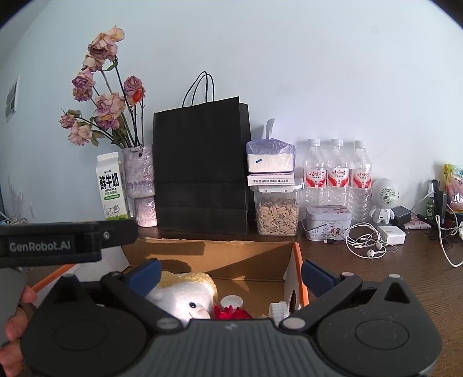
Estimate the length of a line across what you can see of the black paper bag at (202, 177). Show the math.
True size ~ 32.5 cm
Edge pixels: (202, 103), (202, 232)
Apparent size = 232 - 103 = 129 px
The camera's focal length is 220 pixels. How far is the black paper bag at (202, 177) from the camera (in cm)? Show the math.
Depth = focal length * true size / apparent size = 220 * 32.5 / 129 = 55.4 cm
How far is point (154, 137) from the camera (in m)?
0.531
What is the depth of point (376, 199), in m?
0.470
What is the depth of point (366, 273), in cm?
31.0
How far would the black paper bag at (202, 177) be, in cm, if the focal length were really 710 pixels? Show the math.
Depth = focal length * true size / apparent size = 710 * 32.5 / 129 = 178.9 cm
